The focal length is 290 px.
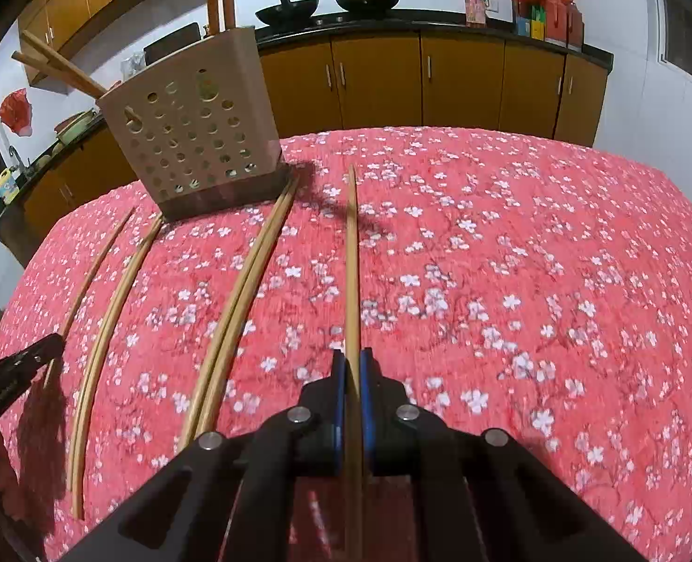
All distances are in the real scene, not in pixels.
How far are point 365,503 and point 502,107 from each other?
1587 mm

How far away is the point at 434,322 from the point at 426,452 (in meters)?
0.085

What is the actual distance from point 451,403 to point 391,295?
0.216ft

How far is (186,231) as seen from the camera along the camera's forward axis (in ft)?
0.730

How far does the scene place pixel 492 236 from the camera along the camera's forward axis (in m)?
0.173

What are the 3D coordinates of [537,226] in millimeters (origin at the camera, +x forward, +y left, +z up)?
(175, -141, 41)

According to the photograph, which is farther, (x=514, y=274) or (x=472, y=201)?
(x=472, y=201)

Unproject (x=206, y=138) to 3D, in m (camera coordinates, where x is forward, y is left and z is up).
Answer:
(0.180, 0.106, 0.108)

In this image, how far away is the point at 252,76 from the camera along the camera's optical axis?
6.25 inches

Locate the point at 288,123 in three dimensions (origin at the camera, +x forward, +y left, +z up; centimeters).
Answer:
(118.3, 26.9, 74.0)

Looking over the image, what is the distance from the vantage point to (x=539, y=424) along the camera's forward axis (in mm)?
97

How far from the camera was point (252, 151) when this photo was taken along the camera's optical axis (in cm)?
19.6

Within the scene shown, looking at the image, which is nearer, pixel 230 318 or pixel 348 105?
pixel 230 318

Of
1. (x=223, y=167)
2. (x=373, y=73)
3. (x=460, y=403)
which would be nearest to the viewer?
(x=460, y=403)

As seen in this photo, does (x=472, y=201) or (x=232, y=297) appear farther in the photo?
(x=472, y=201)

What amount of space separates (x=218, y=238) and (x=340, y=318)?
12.5cm

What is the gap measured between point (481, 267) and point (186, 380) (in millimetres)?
181

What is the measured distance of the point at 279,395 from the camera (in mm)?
125

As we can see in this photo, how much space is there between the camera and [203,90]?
0.486ft

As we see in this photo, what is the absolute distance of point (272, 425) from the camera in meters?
0.072

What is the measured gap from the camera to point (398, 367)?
127 mm

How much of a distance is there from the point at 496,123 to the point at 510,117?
0.088 m

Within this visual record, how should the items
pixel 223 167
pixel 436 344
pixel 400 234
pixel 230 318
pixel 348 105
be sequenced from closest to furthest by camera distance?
pixel 436 344
pixel 230 318
pixel 400 234
pixel 223 167
pixel 348 105
